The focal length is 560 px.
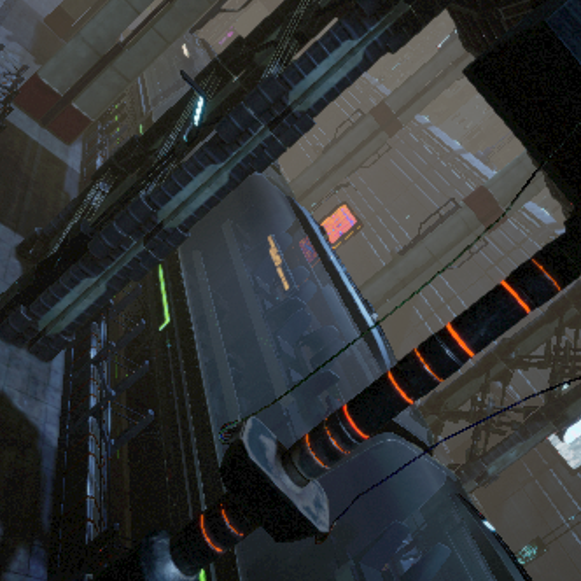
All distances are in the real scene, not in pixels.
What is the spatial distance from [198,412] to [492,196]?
719 inches

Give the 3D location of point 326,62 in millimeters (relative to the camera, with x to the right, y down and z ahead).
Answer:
(578, -3693, 8572)

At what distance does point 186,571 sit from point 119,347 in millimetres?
8388

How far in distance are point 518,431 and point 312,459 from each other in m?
15.3

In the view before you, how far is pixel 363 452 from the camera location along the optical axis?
8.15m

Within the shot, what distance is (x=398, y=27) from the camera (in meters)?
8.52

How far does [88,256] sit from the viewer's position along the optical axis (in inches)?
382

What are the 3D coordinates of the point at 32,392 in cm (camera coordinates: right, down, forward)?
(-448, 170, 1010)

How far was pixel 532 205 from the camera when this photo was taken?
38.6 metres

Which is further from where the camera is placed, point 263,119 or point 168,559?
point 263,119

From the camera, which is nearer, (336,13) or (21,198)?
(336,13)

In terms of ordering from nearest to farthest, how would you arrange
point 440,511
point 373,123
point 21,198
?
point 21,198 < point 440,511 < point 373,123

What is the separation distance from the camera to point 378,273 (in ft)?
83.8

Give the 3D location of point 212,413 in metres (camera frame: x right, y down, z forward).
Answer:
(-1.34, 2.06, 10.10)

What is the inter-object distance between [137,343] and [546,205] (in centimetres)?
3600

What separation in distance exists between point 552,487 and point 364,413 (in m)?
29.3

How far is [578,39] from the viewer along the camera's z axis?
280cm

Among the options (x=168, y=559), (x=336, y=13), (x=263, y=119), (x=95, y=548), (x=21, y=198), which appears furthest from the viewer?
(x=21, y=198)

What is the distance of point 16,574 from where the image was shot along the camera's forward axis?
26.0 feet

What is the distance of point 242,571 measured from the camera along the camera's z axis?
320 inches

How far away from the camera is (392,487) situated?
29.3 ft

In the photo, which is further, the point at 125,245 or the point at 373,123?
the point at 373,123

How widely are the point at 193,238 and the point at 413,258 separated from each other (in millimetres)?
12820
